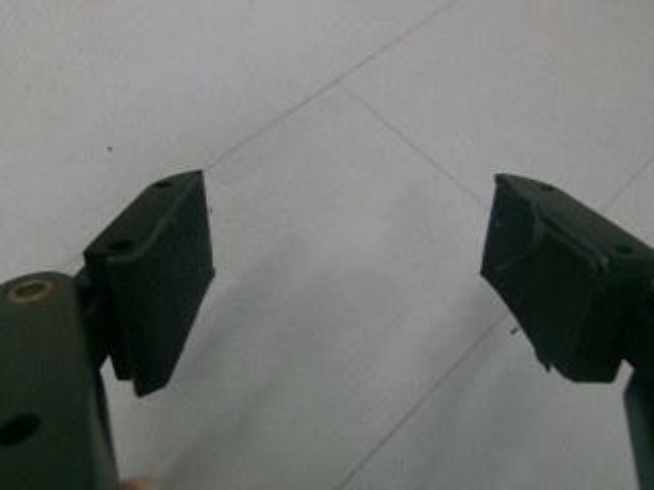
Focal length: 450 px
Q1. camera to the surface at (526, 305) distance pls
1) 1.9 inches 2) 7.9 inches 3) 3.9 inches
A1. 3

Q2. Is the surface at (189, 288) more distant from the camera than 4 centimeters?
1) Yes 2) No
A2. 1

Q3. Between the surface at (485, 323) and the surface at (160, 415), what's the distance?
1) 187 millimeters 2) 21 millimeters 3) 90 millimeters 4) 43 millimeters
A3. 3

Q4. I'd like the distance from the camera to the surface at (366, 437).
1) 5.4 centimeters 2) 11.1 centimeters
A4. 2

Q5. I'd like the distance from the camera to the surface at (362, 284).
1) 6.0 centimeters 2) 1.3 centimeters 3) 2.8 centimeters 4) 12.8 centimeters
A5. 4

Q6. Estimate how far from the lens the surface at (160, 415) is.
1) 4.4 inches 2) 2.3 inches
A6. 1

